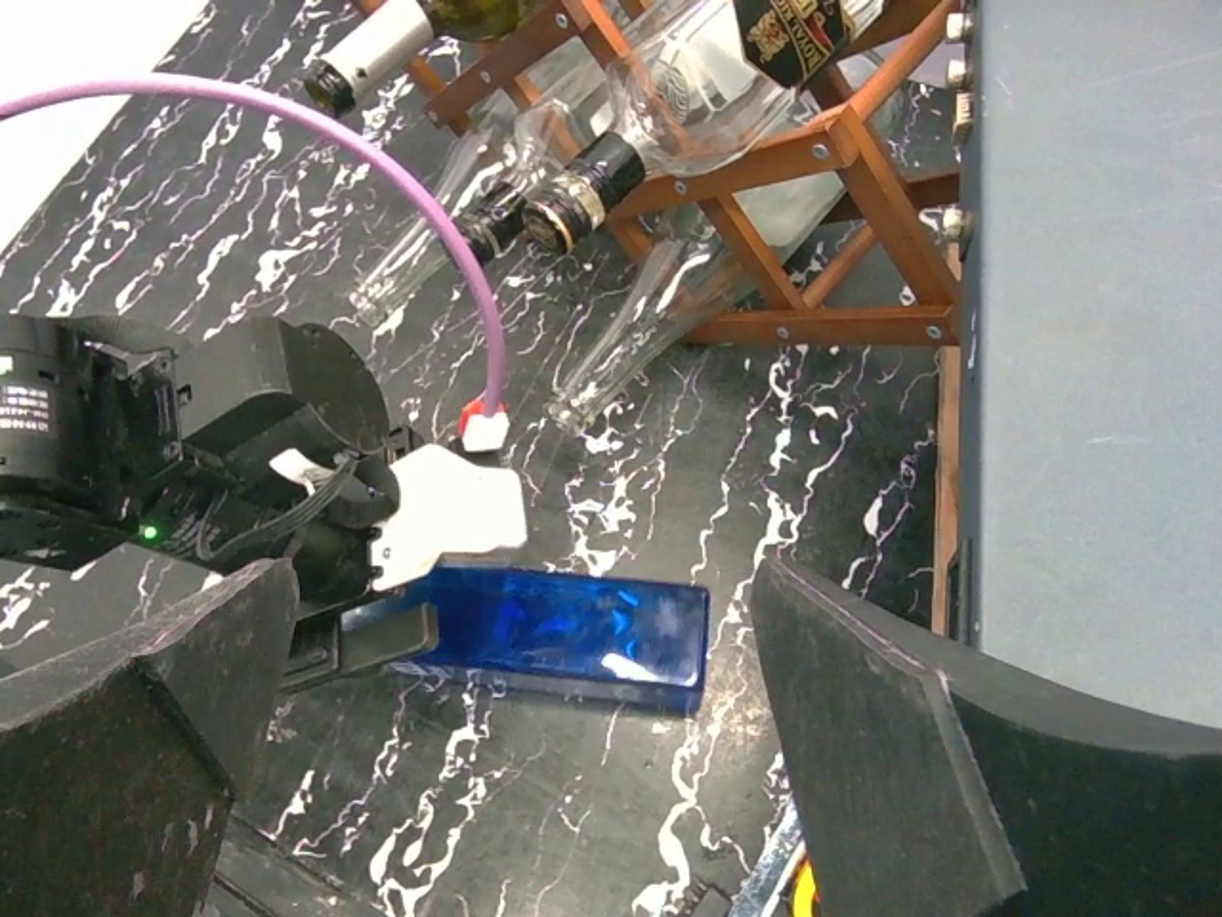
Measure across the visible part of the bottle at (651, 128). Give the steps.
Physical size ≈ 12.5 cm
Endpoints: (525, 226), (744, 56)
Size in the image = √((744 − 525)² + (226 − 56)²) = 277 px
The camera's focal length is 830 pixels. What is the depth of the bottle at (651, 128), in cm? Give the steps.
Depth = focal length × physical size ÷ size in the image = 830 × 12.5 ÷ 277 = 37.5 cm
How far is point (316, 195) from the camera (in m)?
0.70
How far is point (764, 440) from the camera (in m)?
0.55
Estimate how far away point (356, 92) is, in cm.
42.1
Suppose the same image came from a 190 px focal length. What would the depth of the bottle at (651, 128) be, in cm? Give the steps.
Depth = focal length × physical size ÷ size in the image = 190 × 12.5 ÷ 277 = 8.6 cm
